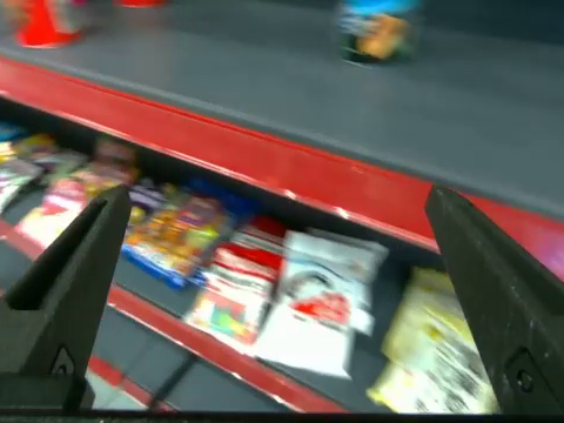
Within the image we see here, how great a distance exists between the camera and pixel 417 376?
0.572m

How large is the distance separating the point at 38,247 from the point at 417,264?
73.6cm

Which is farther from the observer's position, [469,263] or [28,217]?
[28,217]

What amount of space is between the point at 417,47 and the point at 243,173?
0.261 metres

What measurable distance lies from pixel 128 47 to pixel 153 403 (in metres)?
0.821

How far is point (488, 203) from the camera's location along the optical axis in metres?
0.245

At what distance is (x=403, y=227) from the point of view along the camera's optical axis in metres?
0.263

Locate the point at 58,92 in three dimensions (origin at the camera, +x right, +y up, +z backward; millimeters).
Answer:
(-221, 118, -366)

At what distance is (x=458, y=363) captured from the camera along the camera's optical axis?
23.26 inches

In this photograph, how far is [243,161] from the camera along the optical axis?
0.302 metres

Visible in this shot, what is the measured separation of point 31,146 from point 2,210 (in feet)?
0.784

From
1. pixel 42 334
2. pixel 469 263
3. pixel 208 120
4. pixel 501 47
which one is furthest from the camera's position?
pixel 501 47

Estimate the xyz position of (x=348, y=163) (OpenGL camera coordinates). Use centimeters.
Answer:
(4.5, 3.2, -27.0)

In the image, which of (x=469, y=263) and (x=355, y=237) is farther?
(x=355, y=237)

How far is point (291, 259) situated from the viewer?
26.39 inches

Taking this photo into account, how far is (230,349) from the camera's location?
609mm

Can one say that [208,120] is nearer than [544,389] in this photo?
No

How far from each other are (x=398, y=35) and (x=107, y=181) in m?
0.695

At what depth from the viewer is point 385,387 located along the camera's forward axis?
1.851ft

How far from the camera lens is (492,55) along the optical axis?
0.421 metres

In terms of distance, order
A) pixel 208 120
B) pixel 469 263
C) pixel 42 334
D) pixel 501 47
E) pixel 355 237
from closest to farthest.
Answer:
pixel 42 334, pixel 469 263, pixel 208 120, pixel 501 47, pixel 355 237

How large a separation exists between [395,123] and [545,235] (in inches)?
4.88

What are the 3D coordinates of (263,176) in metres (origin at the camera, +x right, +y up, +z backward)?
(-0.014, 0.026, -0.298)
